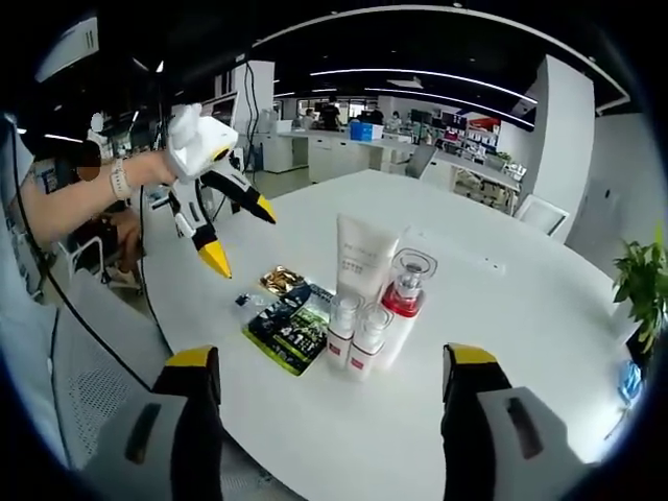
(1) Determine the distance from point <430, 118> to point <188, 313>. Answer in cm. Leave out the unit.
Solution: 577.0
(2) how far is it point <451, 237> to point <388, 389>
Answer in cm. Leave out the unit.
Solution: 47.9
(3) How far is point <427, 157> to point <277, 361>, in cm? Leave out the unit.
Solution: 207.5
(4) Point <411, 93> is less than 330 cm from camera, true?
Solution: no
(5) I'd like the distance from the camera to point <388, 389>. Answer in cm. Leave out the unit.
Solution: 22.8
